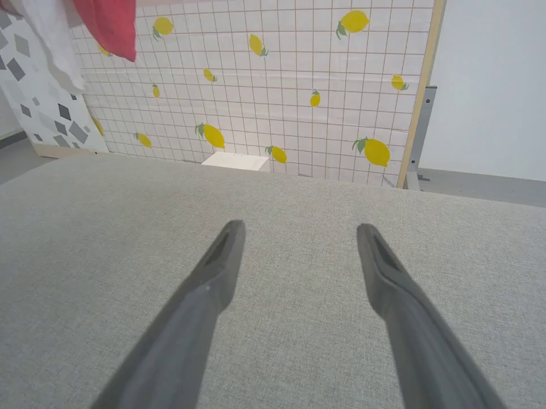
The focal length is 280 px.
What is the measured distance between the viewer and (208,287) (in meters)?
0.080

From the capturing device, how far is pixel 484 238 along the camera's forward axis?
310 mm

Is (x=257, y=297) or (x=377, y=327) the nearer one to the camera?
(x=377, y=327)

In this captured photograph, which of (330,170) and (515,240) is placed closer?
(515,240)

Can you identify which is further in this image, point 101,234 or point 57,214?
point 57,214

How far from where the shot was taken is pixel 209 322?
0.252 ft

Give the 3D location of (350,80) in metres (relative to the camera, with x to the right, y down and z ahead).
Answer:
(0.224, -0.357, 0.788)

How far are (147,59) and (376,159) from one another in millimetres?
852

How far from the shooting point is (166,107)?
1.071 meters

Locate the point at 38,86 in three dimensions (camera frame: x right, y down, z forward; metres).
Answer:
(-1.032, -0.523, 1.259)

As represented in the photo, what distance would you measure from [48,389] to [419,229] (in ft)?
1.262

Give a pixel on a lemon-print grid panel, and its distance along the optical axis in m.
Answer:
(290, 73), 0.838 m

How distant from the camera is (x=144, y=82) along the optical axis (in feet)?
3.424

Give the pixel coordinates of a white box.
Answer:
(236,160)

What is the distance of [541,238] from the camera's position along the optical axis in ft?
1.004

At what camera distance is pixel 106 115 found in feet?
3.975

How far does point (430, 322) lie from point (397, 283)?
15 mm

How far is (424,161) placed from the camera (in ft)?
3.344

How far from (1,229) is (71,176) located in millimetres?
148
